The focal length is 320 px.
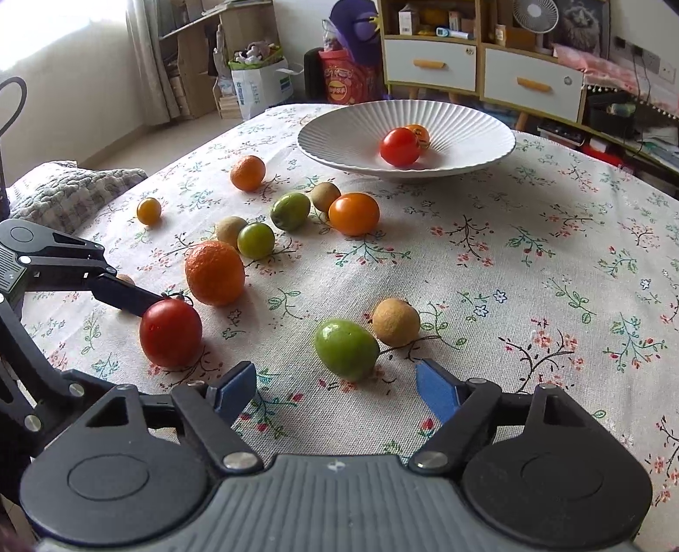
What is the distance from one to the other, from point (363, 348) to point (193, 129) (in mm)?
2052

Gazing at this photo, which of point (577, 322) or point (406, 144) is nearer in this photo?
point (577, 322)

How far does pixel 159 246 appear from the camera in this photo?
264mm

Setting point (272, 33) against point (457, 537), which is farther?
point (272, 33)

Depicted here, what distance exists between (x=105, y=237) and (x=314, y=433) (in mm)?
321

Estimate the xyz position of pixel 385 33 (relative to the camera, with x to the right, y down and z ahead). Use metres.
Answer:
(0.177, -0.933, 0.975)

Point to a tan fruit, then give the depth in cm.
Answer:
(396,322), 15.9 cm

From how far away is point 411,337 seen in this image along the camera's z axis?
16.1 cm

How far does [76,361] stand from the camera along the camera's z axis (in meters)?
0.176

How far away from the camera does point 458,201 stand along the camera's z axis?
0.839 feet

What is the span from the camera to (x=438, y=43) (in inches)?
35.30

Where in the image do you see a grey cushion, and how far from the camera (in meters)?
(68,191), 0.325 meters

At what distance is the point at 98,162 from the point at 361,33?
1.898 m

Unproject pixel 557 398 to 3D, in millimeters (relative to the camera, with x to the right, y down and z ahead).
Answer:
(67, 36, 77)

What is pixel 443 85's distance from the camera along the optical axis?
1.010 m

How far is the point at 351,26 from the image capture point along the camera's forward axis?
3.416 ft

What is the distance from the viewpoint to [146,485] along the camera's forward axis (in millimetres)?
38

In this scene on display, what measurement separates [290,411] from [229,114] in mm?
1951

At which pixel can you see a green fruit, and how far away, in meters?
(346,349), 0.147 meters

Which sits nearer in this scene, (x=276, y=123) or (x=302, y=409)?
(x=302, y=409)
